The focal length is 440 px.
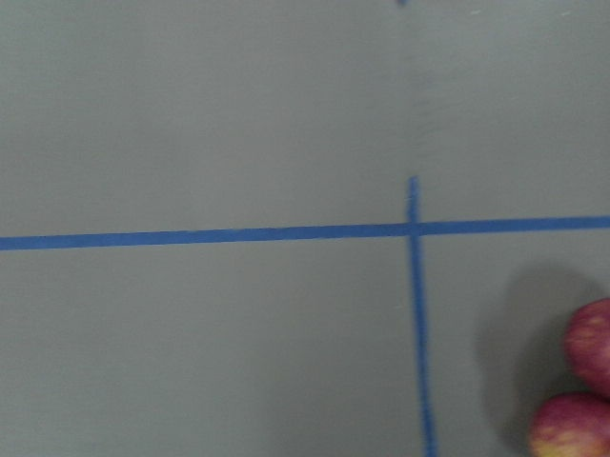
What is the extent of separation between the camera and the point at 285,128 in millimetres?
334

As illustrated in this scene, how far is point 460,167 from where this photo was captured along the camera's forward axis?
0.334 meters

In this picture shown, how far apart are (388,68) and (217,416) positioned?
0.965 ft

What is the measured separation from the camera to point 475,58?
334 mm

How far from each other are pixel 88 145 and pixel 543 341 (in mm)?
374

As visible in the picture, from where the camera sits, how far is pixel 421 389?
33.3 cm

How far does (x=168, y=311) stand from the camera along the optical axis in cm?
33.5

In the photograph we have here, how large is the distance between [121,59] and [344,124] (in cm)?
17.5

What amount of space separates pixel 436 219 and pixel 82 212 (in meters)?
0.267

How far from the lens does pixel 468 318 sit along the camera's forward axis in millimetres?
333

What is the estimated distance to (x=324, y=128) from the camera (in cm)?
33.4

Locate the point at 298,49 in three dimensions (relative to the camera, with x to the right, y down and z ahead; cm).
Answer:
(-0.5, -13.6, 33.3)

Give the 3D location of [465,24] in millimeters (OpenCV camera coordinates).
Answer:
(121, -156, 334)

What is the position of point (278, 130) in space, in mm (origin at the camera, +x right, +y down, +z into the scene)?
(-20, -75, 334)

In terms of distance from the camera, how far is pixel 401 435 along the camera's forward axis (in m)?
0.334

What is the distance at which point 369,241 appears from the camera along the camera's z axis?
13.15 inches

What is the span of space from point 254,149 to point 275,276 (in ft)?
0.322

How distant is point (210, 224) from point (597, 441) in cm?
29.6
